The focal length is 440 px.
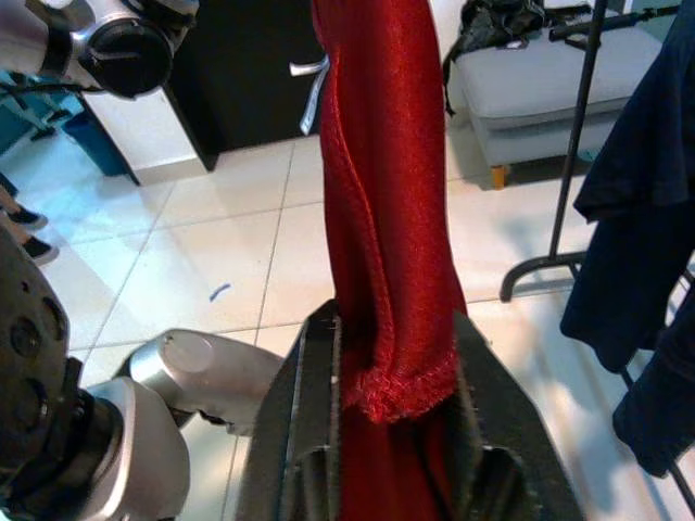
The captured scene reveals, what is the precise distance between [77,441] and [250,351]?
202 mm

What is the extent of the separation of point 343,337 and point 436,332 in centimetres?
1.4

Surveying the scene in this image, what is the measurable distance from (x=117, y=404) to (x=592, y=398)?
94.2 cm

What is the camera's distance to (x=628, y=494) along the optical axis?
80.4cm

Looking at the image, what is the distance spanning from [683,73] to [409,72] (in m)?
0.52

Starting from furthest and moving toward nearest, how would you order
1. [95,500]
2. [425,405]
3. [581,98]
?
[581,98]
[95,500]
[425,405]

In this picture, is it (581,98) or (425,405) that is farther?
(581,98)

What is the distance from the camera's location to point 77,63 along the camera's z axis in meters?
0.33

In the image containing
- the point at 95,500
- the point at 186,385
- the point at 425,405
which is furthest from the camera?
the point at 186,385

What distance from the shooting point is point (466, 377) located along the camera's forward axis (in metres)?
0.07

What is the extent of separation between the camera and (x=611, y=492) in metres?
0.81

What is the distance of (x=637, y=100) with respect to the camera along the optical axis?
491 mm

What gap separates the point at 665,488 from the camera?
792 mm

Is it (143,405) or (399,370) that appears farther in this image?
(143,405)

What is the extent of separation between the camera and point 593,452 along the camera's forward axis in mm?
859

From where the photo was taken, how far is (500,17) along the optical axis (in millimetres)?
1268

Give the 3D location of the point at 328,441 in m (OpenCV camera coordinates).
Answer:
(-0.002, 0.025, 0.060)

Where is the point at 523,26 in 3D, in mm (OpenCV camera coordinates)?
(518, -667, 1266)

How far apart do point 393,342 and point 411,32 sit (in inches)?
1.85

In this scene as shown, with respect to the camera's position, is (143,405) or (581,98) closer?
(143,405)

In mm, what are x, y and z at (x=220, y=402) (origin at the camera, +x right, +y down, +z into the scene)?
(-114, 134, 400)

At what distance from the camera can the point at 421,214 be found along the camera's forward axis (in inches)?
2.63

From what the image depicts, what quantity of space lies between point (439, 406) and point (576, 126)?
82.7cm
